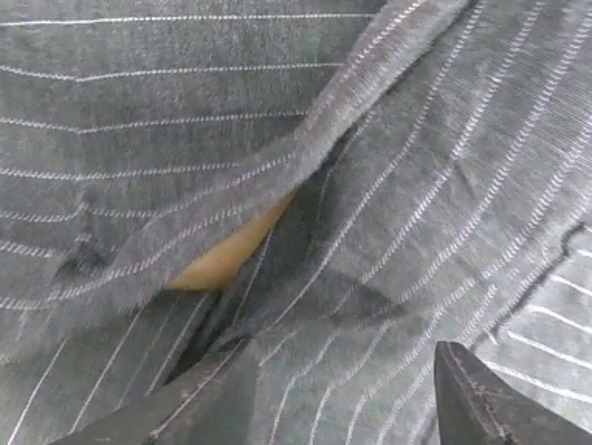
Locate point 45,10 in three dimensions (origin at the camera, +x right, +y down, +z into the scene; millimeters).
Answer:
(-55, -47, 148)

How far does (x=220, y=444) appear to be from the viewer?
110 millimetres

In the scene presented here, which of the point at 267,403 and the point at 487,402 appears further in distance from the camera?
the point at 267,403

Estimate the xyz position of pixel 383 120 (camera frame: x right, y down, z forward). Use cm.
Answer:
(2.3, -2.7, 16.2)

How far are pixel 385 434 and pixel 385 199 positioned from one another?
0.072 metres

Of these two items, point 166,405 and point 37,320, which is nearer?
point 166,405

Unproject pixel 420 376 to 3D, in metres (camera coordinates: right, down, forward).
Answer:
(0.037, 0.045, 0.172)

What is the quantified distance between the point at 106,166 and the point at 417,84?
0.081 meters

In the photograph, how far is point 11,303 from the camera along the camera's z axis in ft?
0.496

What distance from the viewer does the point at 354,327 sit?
0.551ft

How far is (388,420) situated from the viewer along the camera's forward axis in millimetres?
176

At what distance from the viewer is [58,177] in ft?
0.518

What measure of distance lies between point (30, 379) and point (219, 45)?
96 mm

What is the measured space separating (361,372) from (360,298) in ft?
0.075

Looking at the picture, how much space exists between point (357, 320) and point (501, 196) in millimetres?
52

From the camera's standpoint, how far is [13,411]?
15.5 cm

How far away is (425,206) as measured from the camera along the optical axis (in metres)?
0.161

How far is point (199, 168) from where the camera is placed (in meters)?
0.162

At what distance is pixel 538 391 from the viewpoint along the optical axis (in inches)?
7.13
